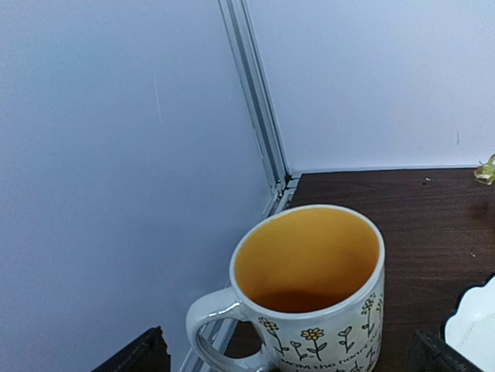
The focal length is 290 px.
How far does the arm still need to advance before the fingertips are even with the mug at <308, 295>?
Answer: Still 10.5 centimeters.
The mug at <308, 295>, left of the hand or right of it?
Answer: Pretty sure it's right.
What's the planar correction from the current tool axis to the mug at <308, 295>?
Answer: Go 1.6 centimeters to the right and 7.1 centimeters down.
